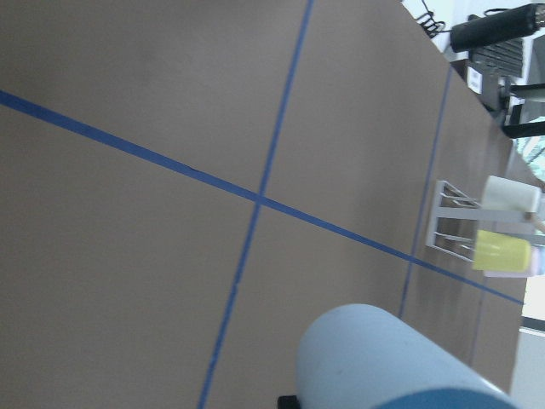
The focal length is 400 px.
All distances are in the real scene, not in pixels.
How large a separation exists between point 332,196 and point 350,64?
7.65 inches

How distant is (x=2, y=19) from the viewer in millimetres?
288

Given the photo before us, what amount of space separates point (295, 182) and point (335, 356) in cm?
36.8

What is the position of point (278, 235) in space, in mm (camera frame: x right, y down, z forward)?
(7, 36, 490)

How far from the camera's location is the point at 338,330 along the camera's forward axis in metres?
0.163

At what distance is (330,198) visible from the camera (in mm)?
556

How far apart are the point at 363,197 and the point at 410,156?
0.522 ft

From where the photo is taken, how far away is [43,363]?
31.5cm

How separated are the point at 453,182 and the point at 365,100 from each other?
350 mm

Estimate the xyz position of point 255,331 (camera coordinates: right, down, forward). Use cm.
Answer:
(-2.1, 14.8, 46.8)

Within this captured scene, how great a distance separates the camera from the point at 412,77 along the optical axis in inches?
27.40

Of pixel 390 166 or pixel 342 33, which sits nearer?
pixel 342 33

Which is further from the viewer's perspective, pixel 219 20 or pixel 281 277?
pixel 281 277

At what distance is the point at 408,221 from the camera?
2.328ft

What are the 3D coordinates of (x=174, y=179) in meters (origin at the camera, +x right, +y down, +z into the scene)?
(-0.097, -0.027, 0.388)

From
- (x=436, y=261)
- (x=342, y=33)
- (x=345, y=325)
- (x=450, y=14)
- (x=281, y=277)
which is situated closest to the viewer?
(x=345, y=325)

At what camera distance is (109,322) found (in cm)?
35.0

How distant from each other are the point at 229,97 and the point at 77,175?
0.180 meters

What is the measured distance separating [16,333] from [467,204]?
87.0 centimetres

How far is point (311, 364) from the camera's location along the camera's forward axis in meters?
0.156

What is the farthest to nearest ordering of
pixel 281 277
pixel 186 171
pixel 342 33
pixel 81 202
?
pixel 342 33 → pixel 281 277 → pixel 186 171 → pixel 81 202

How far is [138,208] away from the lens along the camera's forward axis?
1.196 ft

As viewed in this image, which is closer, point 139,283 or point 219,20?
point 139,283
